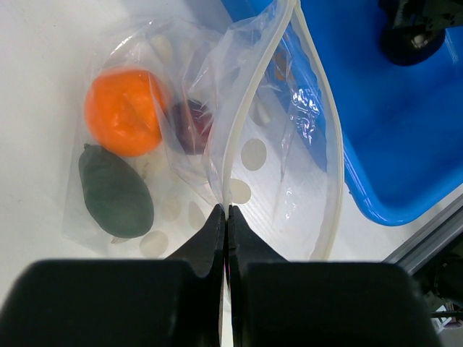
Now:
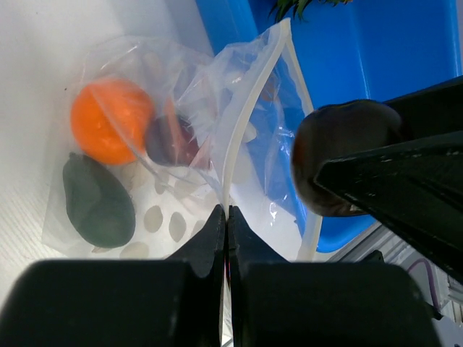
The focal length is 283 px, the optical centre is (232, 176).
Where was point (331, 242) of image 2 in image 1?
[401, 212]
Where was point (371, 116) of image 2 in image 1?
moved
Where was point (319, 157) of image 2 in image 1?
moved
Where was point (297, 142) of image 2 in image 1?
moved
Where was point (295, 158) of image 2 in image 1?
moved
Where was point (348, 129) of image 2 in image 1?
moved
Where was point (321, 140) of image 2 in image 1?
moved
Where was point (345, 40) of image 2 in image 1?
out of view
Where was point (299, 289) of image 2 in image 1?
on the gripper
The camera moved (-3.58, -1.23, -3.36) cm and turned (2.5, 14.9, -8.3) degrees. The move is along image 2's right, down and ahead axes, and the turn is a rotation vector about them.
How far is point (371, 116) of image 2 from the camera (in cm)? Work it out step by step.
In image 1: it moved, so can't triangulate
Estimated depth ≈ 13.8 cm
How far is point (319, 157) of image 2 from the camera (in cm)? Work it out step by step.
In image 1: it moved, so can't triangulate
Estimated depth ≈ 13.7 cm
